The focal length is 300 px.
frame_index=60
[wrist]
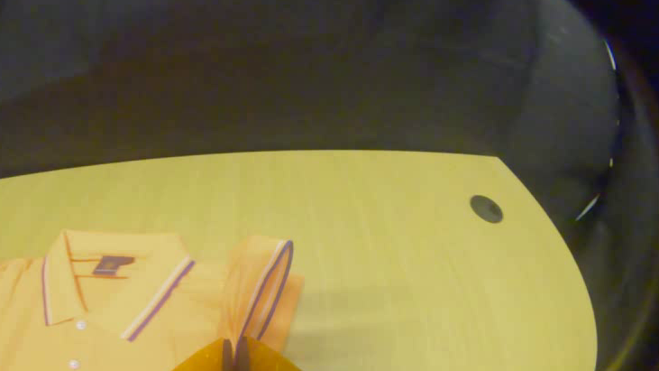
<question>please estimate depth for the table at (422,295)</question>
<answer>About 0.244 m.</answer>
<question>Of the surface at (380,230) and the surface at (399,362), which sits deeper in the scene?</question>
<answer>The surface at (380,230).</answer>
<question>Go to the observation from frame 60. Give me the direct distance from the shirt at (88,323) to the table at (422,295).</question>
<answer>The distance is about 0.292 m.</answer>
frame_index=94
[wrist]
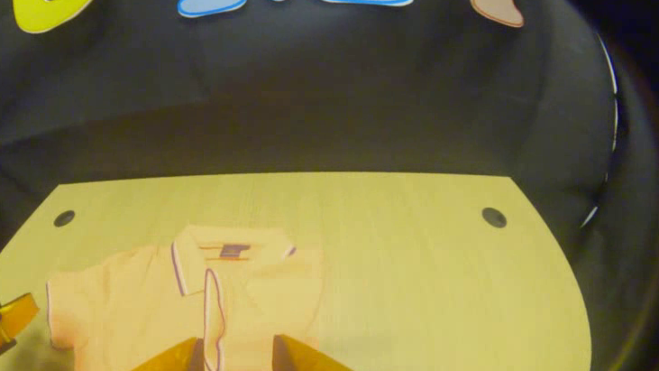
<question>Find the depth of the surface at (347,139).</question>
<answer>Approximately 0.526 m.</answer>
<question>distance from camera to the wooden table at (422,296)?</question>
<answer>Around 0.338 m.</answer>
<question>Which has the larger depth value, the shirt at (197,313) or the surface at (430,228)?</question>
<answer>The surface at (430,228) is deeper.</answer>
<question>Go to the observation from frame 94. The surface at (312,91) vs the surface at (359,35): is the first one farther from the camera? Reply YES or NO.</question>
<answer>YES</answer>
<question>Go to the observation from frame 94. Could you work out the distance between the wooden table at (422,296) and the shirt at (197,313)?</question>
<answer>Close to 0.277 m.</answer>
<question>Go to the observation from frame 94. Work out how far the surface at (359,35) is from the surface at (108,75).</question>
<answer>~0.406 m</answer>
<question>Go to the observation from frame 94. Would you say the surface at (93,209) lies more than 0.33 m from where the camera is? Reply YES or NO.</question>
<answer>YES</answer>
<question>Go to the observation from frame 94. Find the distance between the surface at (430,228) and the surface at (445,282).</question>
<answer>~0.114 m</answer>
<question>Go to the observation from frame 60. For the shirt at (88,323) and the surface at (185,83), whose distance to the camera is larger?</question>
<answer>Probably the surface at (185,83).</answer>
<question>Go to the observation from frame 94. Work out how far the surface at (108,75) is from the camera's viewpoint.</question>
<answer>0.374 m or so.</answer>
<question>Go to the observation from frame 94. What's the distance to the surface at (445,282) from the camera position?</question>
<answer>Depth: 0.362 m.</answer>
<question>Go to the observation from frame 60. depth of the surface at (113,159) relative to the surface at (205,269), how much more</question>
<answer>by 0.132 m</answer>
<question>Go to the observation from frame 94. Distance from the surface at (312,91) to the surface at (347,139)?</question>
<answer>They're about 0.119 m apart.</answer>
